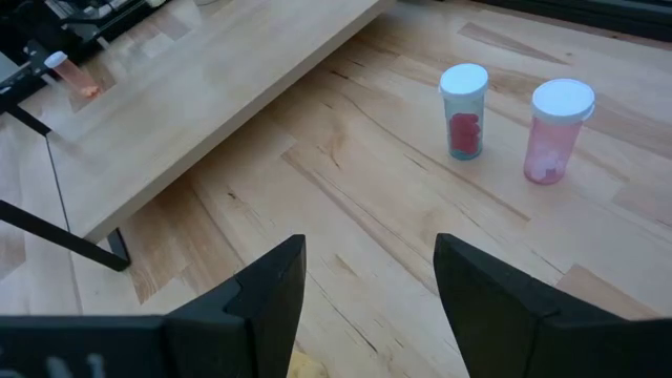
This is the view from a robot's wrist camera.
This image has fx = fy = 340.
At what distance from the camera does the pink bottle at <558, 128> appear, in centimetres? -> 17.3 centimetres
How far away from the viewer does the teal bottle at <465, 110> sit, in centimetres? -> 20.2 centimetres
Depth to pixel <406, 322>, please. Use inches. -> 7.6 inches
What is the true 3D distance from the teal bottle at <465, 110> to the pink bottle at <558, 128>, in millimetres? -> 50 millimetres
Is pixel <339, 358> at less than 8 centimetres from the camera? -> No
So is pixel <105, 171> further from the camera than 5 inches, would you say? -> Yes
